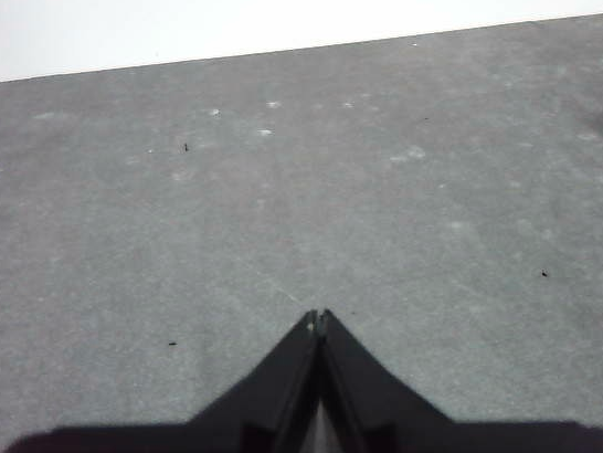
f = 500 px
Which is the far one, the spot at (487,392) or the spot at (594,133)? the spot at (594,133)
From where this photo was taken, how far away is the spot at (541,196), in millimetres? roughly 368 mm
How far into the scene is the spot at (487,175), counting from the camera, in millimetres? roughly 398 mm
